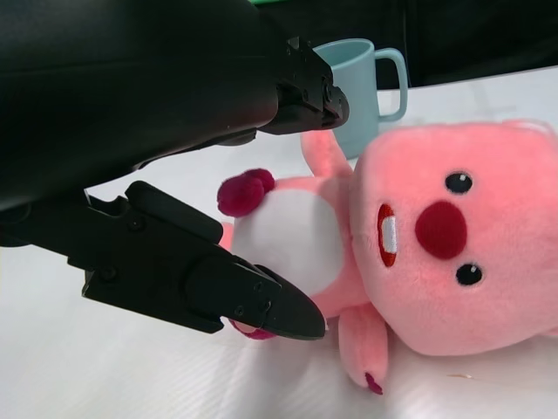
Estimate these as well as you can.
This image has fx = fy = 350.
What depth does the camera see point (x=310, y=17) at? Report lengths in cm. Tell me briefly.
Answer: Point (x=310, y=17) lies at roughly 82.1 centimeters from the camera.
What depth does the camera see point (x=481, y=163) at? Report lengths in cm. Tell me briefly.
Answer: Point (x=481, y=163) lies at roughly 13.8 centimeters from the camera.
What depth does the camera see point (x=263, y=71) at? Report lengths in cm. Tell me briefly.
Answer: Point (x=263, y=71) lies at roughly 8.7 centimeters from the camera.
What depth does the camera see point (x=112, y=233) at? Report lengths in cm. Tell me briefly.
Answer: Point (x=112, y=233) lies at roughly 8.0 centimeters from the camera.
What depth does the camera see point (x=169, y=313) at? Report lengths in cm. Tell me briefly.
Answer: Point (x=169, y=313) lies at roughly 9.0 centimeters from the camera.
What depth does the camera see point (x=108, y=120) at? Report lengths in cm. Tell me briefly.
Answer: Point (x=108, y=120) lies at roughly 6.1 centimeters from the camera.
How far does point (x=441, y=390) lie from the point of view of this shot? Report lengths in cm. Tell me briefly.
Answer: Point (x=441, y=390) appears at a camera distance of 17.4 centimeters.
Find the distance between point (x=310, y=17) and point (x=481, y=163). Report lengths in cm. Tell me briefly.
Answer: From point (x=310, y=17) to point (x=481, y=163) it is 81.4 centimeters.
